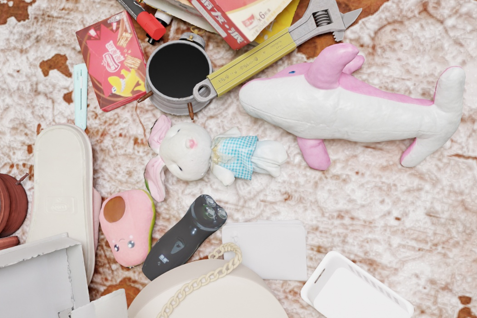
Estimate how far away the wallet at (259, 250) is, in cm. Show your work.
Opposite edges: (221, 242), (305, 242)
Real size ~ 11.6 cm
Size in pixels = 305 - 221 = 84 px
Focal length ~ 410 px
Distance = focal length * real size / size in pixels = 410 * 11.6 / 84 = 56.6 cm
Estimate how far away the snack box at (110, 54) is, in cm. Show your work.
Opposite edges: (101, 20), (130, 102)
Real size ~ 13.3 cm
Size in pixels = sqrt((130 - 101)**2 + (102 - 20)**2) = 87 px
Distance = focal length * real size / size in pixels = 410 * 13.3 / 87 = 62.7 cm
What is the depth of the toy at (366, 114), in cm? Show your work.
Opposite edges: (239, 101), (462, 101)
Real size ~ 28.8 cm
Size in pixels = 462 - 239 = 223 px
Distance = focal length * real size / size in pixels = 410 * 28.8 / 223 = 53.0 cm
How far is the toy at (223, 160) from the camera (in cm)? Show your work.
Opposite edges: (148, 137), (285, 161)
Real size ~ 18.5 cm
Size in pixels = sqrt((285 - 148)**2 + (161 - 137)**2) = 139 px
Distance = focal length * real size / size in pixels = 410 * 18.5 / 139 = 54.6 cm
